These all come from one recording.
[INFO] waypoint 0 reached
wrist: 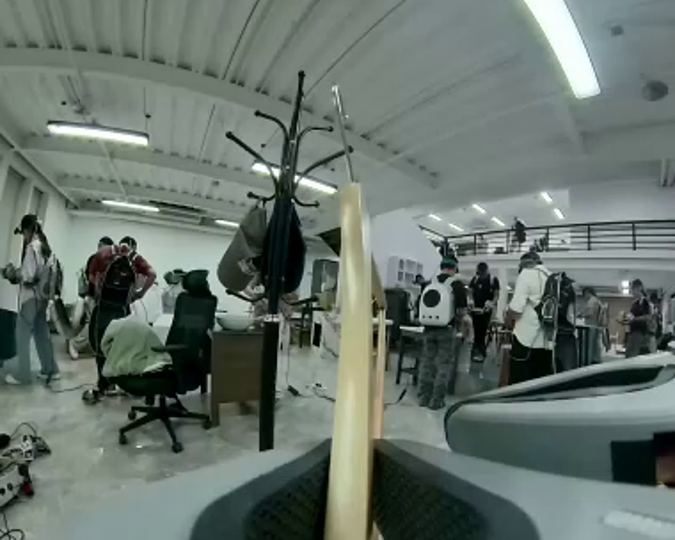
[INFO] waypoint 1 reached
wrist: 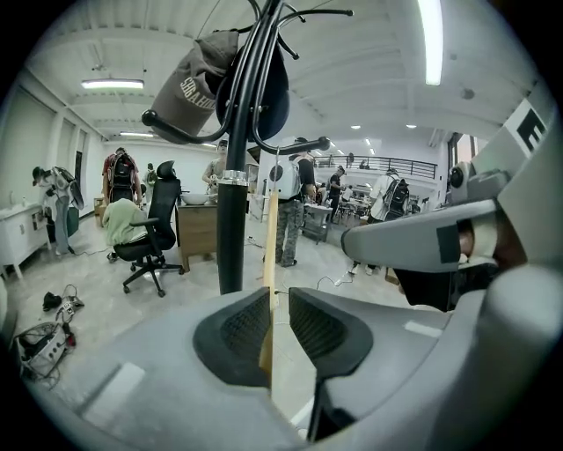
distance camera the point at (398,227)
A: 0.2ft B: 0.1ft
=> A
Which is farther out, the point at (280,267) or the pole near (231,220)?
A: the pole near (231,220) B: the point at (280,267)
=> B
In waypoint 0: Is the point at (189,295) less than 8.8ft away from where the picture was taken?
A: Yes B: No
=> A
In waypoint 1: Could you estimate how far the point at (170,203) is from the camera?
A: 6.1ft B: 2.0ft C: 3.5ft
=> C
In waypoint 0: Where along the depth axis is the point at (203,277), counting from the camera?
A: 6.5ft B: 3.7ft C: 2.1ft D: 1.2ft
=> A
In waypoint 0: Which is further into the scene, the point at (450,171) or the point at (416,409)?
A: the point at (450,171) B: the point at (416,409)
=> A
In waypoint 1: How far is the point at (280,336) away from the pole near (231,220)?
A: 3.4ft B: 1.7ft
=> A
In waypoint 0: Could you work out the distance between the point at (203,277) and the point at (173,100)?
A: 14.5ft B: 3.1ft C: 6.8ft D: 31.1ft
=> C
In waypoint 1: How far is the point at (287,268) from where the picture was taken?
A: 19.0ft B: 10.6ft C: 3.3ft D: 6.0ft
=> D
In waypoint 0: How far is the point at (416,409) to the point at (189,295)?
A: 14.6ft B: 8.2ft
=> B
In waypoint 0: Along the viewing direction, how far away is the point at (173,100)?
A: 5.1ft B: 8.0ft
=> B
